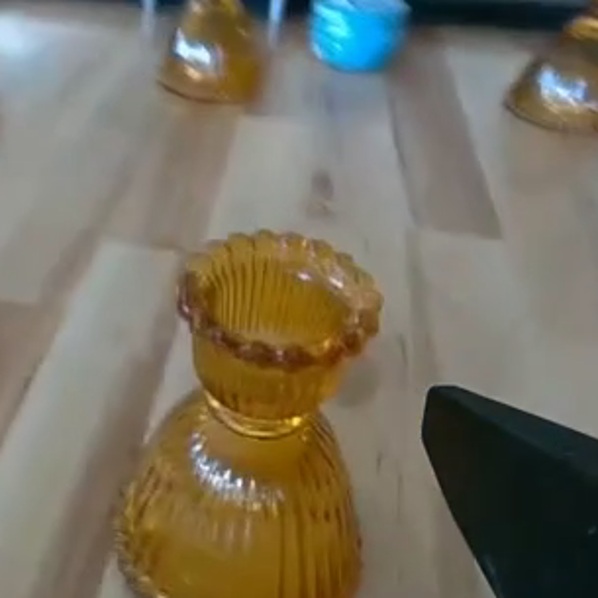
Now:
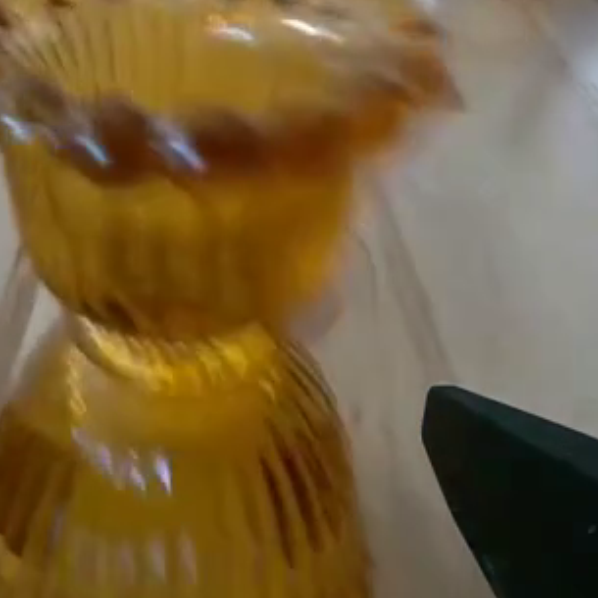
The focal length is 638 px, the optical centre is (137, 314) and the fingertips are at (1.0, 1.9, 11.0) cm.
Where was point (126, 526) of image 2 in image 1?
[217, 509]
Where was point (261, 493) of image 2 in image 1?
[294, 495]
